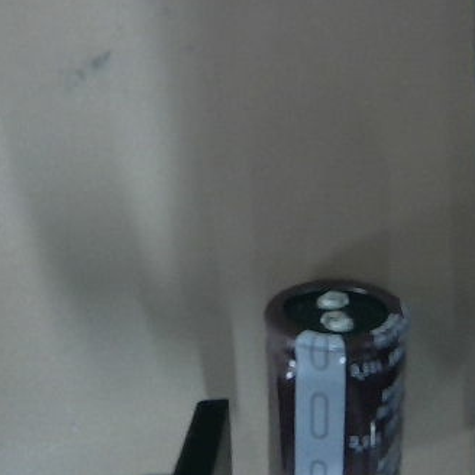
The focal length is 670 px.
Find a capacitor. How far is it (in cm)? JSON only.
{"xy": [335, 332], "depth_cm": 13.3}
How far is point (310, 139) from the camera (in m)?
0.15
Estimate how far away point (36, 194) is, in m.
0.15
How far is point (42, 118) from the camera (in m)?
0.14
